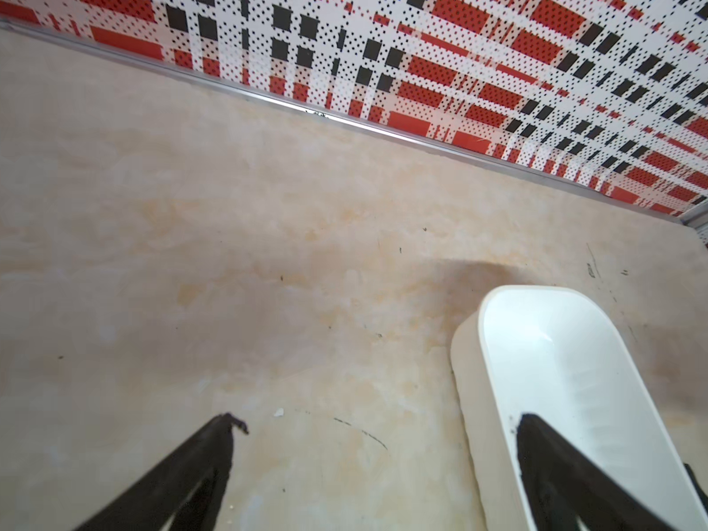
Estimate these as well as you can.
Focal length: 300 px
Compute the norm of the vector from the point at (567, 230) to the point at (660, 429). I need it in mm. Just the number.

284

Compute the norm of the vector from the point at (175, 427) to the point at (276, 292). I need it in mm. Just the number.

111

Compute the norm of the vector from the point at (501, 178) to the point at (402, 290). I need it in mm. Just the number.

283

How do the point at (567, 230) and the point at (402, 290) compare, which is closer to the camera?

point at (402, 290)

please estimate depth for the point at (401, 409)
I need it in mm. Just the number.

244

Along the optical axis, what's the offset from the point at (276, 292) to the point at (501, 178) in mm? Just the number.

187

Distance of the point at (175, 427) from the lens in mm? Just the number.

205

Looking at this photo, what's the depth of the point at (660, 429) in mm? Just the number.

227

